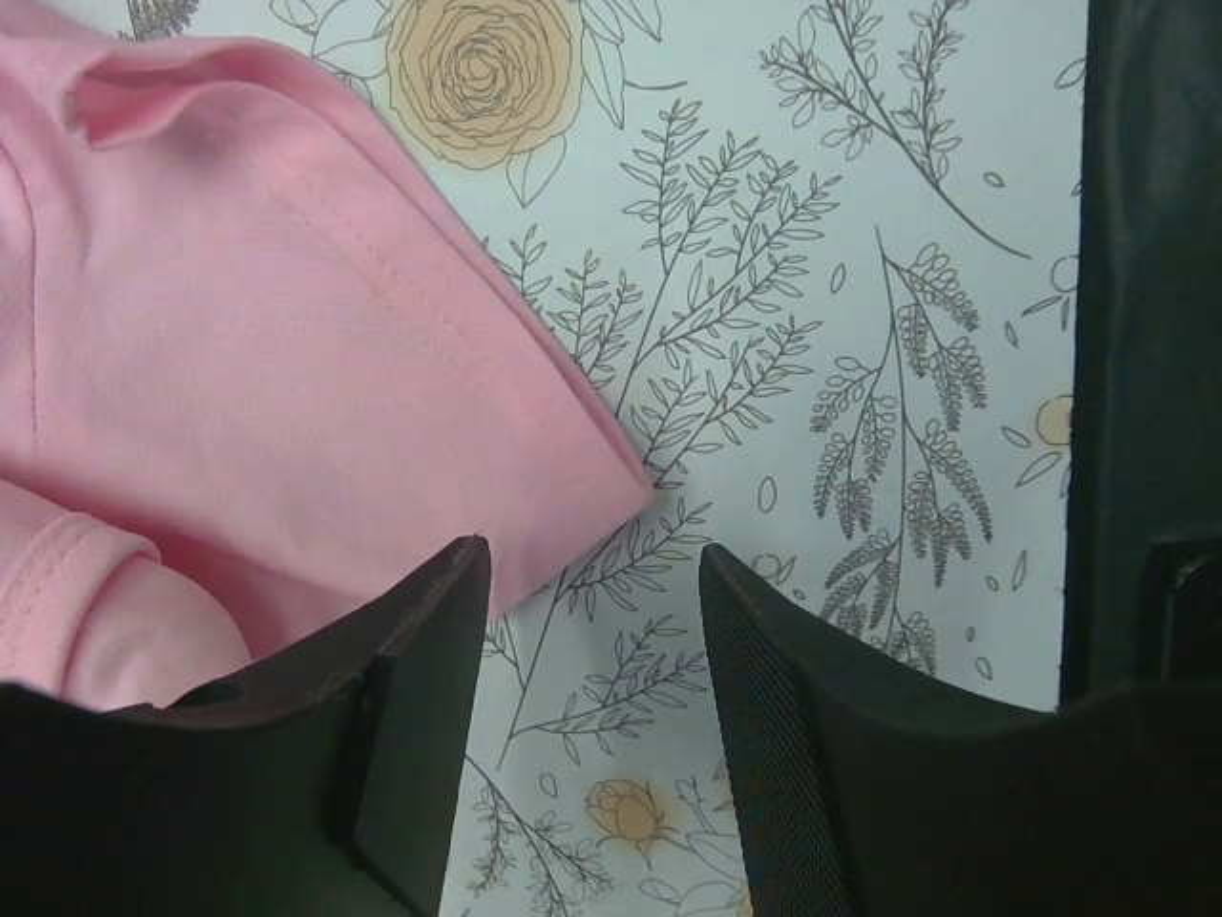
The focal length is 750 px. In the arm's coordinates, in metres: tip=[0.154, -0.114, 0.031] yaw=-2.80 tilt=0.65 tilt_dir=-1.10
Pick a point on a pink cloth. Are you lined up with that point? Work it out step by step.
Pink cloth: at (277, 383)
Going straight down, the gripper lands at: (598, 527)
Error right in the image ≈ -0.073 m
Error up in the image ≈ 0.031 m
Image right, in the arm's axes = (cos(yaw), sin(yaw)) = (cos(-2.80), sin(-2.80)) = (-0.942, -0.335)
Image up, in the arm's axes = (-sin(yaw), cos(yaw)) = (0.335, -0.942)
Move = error right × image right + error up × image up = -0.073 × (-0.942, -0.335) + 0.031 × (0.335, -0.942) = (0.079, -0.005) m
Goal = tip + move = (0.154, -0.114) + (0.079, -0.005) = (0.233, -0.119) m
Distance to move = √(0.079² + (-0.005)²) = 0.079 m
Lined up (within 0.02 m)? 0.079 ≥ 0.02, so no
